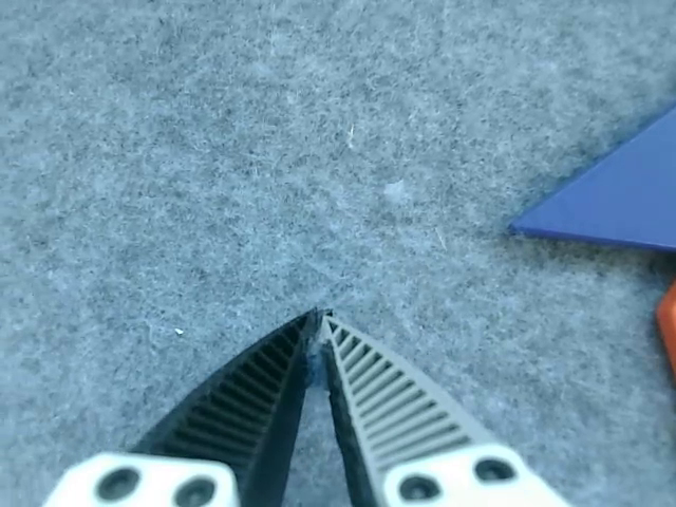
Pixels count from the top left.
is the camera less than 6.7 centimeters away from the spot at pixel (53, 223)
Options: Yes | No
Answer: No
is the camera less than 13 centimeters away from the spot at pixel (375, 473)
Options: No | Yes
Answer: Yes
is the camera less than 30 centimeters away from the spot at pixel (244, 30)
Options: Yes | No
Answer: Yes
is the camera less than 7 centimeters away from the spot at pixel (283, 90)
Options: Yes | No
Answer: No
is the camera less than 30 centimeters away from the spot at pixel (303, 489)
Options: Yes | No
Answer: Yes
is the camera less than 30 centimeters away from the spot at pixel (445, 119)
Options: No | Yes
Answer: Yes
